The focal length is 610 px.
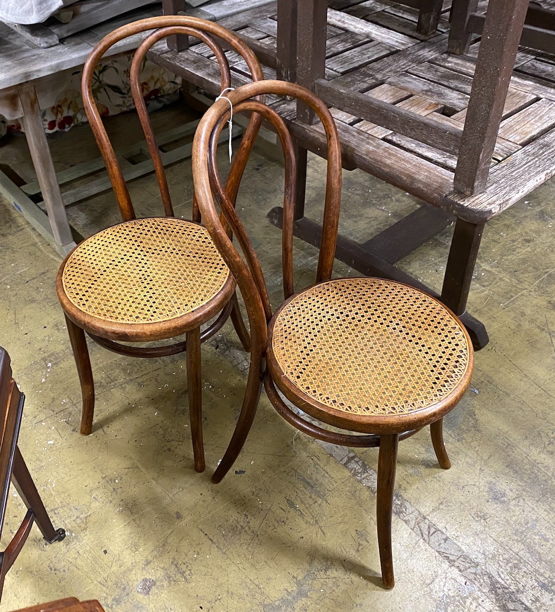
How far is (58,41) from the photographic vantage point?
2059 millimetres

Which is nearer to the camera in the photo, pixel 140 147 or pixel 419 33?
pixel 419 33

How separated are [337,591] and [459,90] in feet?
4.50

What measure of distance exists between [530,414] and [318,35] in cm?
118

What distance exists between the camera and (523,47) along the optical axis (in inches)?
78.4

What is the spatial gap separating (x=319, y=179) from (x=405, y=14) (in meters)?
0.75

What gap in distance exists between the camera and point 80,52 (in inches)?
78.9

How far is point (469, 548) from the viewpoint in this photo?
4.72 ft

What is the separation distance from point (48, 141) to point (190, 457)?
2.00 metres

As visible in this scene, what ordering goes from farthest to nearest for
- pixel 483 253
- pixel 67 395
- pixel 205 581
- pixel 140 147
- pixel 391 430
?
pixel 140 147
pixel 483 253
pixel 67 395
pixel 205 581
pixel 391 430

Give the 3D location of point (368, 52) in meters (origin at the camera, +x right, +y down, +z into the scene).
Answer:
(0.29, -0.80, 1.92)

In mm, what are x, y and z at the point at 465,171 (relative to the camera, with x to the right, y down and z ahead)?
(419, -302, 1355)

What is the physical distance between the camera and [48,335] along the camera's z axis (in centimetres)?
197

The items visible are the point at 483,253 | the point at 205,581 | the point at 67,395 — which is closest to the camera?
the point at 205,581

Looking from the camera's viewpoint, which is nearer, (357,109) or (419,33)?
(357,109)

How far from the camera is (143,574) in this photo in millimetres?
1392

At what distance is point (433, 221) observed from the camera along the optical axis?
7.44 feet

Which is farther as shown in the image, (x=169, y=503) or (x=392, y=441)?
(x=169, y=503)

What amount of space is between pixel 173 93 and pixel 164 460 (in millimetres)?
2212

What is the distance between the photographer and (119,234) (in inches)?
61.8

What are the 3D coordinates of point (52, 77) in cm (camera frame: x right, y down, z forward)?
(-74, -75, 198)

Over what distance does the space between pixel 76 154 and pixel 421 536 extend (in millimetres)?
2280

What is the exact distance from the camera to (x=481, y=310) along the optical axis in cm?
205
